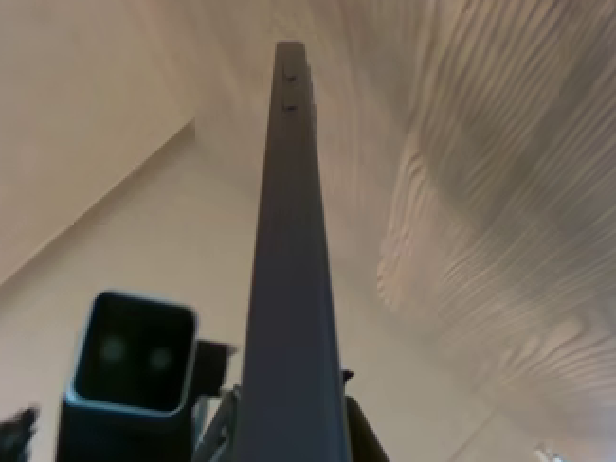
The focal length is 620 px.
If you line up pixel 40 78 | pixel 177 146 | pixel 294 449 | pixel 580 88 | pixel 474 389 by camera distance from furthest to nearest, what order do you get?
pixel 177 146
pixel 474 389
pixel 40 78
pixel 580 88
pixel 294 449

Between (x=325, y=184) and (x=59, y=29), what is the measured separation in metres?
0.318

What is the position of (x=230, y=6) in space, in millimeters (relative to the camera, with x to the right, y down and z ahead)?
(-59, -171, 459)

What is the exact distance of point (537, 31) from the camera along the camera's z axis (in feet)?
0.798

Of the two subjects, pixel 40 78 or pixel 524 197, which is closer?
pixel 524 197

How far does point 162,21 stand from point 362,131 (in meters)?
0.285

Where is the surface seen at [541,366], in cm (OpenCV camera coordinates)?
(21.4, 12.4, 56.9)

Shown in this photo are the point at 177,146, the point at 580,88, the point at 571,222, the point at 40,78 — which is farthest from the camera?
the point at 177,146

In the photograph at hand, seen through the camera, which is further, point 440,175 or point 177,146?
point 177,146

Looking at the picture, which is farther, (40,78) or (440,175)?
(40,78)

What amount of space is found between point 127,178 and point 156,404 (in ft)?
2.711

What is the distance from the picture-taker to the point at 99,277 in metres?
0.958

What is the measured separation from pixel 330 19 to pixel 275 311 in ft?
1.014

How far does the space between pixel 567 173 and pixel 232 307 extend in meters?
0.689

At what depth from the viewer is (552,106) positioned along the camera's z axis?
27.3 cm

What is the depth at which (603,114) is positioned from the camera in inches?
9.95

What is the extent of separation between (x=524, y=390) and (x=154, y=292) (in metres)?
0.547

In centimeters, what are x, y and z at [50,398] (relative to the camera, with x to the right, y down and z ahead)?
(-37.4, 24.3, 90.5)

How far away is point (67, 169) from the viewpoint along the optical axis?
801 millimetres

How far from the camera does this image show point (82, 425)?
0.219m

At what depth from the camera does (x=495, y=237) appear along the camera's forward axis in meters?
0.425

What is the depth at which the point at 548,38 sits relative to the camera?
242 millimetres

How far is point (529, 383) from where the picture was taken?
633 millimetres
